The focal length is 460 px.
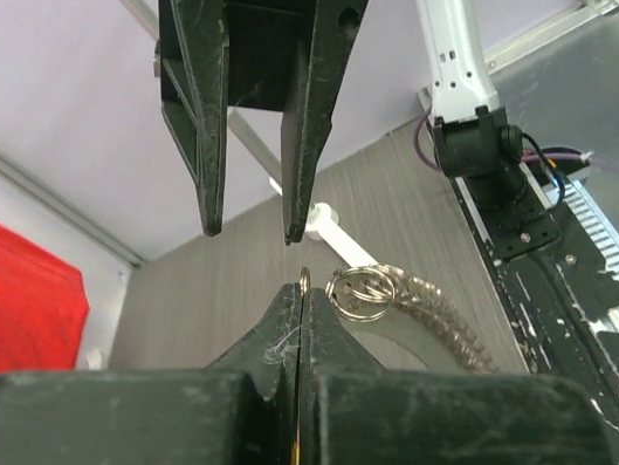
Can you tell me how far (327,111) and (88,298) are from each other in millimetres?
896

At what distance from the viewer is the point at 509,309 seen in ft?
1.655

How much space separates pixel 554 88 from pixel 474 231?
257mm

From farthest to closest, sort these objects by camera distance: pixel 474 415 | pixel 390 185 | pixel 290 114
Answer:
pixel 390 185, pixel 290 114, pixel 474 415

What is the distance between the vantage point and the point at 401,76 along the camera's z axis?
2.625 ft

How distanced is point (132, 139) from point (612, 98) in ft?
2.501

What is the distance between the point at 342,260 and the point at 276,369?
0.605 m

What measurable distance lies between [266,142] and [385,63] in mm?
253

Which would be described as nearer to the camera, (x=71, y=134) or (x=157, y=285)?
(x=71, y=134)

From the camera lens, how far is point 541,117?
2.092 feet

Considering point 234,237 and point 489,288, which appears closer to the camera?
point 489,288

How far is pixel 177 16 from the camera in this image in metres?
0.151

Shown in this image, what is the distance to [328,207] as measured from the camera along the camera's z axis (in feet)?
2.398

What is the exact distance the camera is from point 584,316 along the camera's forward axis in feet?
1.488

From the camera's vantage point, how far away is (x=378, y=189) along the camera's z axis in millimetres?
734

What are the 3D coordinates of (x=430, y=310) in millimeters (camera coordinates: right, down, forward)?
(46, 30, 174)

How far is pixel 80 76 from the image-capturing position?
2.491 feet

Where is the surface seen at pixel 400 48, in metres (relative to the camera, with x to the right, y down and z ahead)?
(0.151, -0.304, 0.766)

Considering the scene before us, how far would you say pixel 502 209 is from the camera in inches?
22.43

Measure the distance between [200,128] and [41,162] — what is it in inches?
33.94

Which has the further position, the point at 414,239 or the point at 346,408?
the point at 414,239

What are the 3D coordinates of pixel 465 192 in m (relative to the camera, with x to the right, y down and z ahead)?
(0.213, -0.054, 0.631)

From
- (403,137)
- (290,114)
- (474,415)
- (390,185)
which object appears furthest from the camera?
(403,137)
